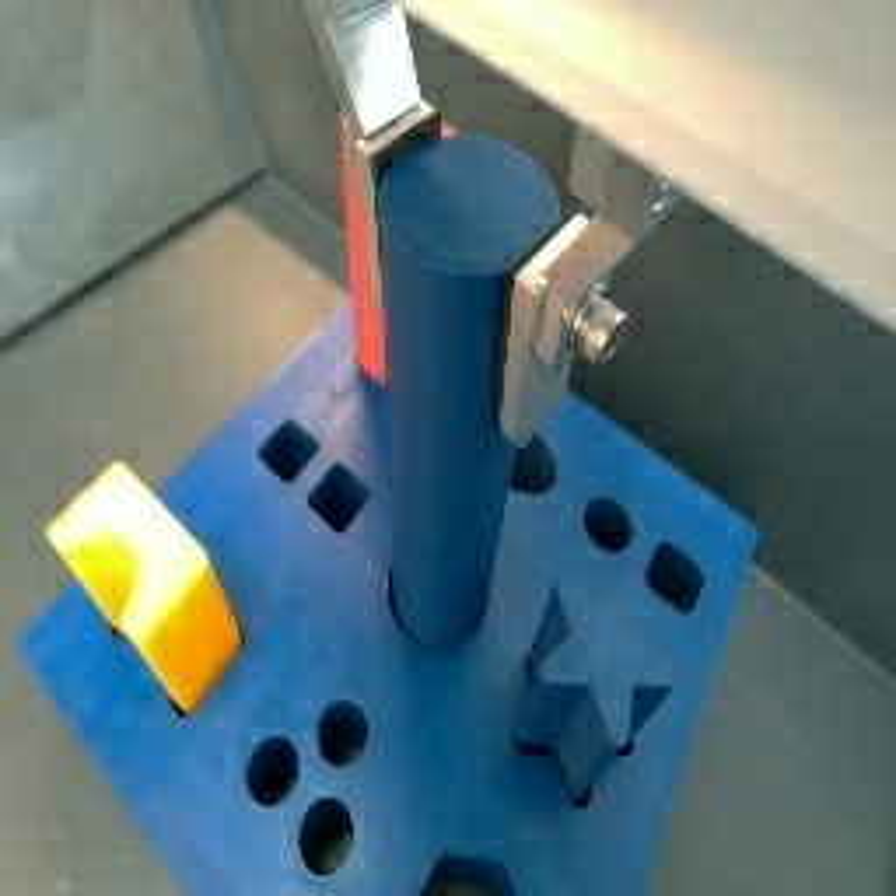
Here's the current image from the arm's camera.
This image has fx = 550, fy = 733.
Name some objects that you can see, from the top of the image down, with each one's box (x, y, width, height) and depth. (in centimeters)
- red block: [340, 119, 115, 266]; 25.9 cm
- blue board with holes: [21, 308, 735, 588]; 23.4 cm
- yellow block: [46, 462, 196, 252]; 17.7 cm
- blue star block: [514, 584, 158, 218]; 16.8 cm

